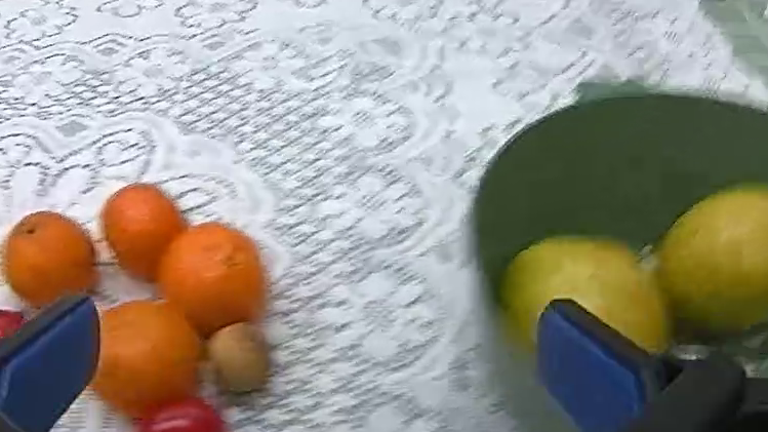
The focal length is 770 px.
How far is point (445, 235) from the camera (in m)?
0.37
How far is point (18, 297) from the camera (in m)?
0.34
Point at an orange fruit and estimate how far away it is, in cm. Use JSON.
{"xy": [140, 219], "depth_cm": 32.7}
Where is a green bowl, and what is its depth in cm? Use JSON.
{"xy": [614, 167], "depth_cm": 31.6}
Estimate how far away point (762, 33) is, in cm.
52.6
